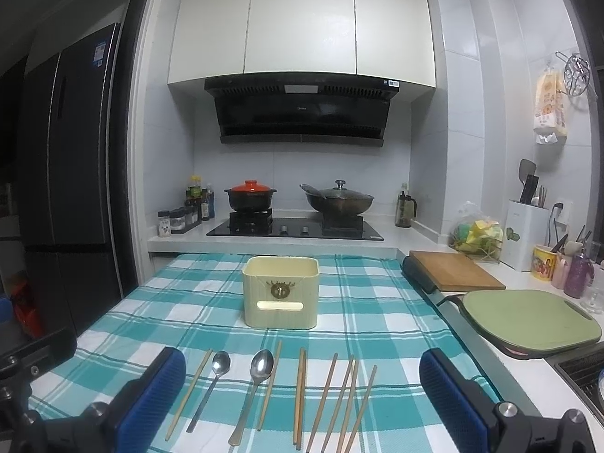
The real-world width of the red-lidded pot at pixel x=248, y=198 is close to 20.4 cm.
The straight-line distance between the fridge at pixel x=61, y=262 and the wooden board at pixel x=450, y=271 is 169.5 cm.
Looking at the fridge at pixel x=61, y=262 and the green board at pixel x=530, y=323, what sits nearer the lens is the green board.
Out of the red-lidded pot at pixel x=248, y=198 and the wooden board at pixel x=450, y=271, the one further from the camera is the red-lidded pot.
